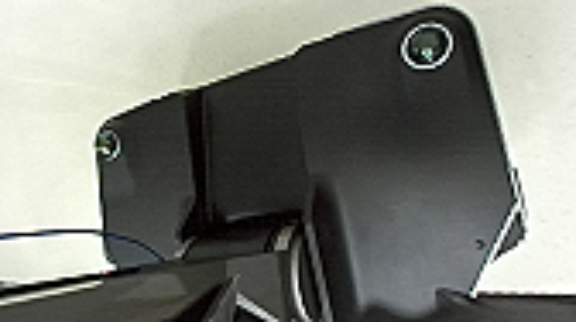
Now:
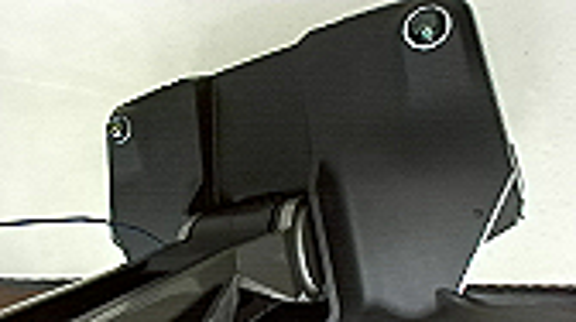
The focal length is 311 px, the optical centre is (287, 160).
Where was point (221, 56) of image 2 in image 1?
[213, 61]
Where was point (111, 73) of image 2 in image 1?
[100, 76]
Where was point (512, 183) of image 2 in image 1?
[516, 214]
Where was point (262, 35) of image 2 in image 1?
[254, 37]
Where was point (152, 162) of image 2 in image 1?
[144, 180]
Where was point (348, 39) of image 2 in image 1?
[343, 56]
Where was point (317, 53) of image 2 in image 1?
[310, 70]
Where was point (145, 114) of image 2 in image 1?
[134, 129]
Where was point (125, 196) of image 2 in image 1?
[118, 214]
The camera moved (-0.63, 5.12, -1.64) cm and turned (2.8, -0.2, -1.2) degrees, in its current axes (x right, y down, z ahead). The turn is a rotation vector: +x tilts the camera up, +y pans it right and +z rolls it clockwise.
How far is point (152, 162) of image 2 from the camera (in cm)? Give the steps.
Match in image 1: (144, 180)
Lens distortion: small
Corrected for the turn = (144, 180) rotated by (-2.8, 0.2, 1.2) degrees = (144, 192)
Disparity in y = 192 - 162 = 30 px
Pixels from centre = 192 - 160 = 32 px
Depth = (focal length * move down - pixels from centre * move ahead) / disparity = (311 * 5.12 - 32 * (-1.64)) / 30 = (1592.32 - (-52.48)) / 30 = 1644.8 / 30 = 54.8 cm
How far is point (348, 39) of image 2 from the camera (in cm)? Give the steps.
Match in image 1: (343, 56)
Lens distortion: small
Corrected for the turn = (343, 56) rotated by (-2.8, 0.2, 1.2) degrees = (345, 74)
Disparity in y = 74 - 39 = 35 px
Pixels from centre = 74 - 160 = -86 px
Depth = (focal length * move down - pixels from centre * move ahead) / disparity = (311 * 5.12 - (-86) * (-1.64)) / 35 = (1592.32 - 141.04) / 35 = 1451.28 / 35 = 41.5 cm
